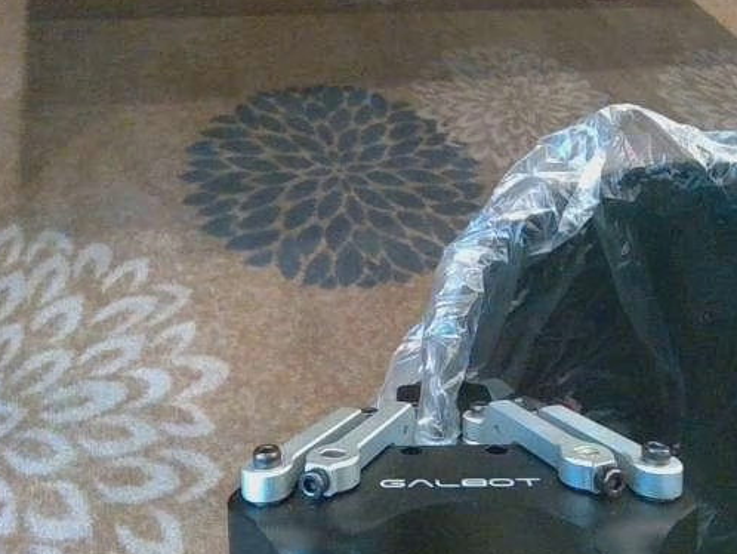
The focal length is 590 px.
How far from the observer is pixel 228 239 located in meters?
0.666

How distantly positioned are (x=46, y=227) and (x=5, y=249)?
1.75 inches

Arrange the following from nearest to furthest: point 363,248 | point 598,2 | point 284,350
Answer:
point 284,350
point 363,248
point 598,2

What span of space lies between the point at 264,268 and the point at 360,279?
10.5cm

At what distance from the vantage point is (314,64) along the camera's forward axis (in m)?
0.900

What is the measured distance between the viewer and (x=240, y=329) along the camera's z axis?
1.954ft

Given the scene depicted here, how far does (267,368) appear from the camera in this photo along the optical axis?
573mm

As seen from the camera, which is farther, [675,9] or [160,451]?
[675,9]

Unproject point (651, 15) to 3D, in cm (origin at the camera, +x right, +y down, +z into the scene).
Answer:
(59.8, -55.2, 117.1)

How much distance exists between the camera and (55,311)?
584mm

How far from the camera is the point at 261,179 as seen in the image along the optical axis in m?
0.729

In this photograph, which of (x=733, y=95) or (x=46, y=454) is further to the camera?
(x=733, y=95)

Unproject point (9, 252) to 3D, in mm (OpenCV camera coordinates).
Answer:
(-367, -26, 621)

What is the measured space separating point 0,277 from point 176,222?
175 mm

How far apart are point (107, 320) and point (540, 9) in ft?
3.217

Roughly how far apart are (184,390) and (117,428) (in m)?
0.062

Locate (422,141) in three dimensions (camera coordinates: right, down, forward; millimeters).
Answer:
(76, -191, 815)

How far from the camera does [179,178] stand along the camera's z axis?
28.11 inches

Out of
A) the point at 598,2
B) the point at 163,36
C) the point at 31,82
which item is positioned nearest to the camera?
the point at 31,82

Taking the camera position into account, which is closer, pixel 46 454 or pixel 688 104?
pixel 46 454

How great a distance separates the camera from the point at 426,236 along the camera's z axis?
70.4cm

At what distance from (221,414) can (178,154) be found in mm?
356

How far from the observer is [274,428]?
53.6 cm
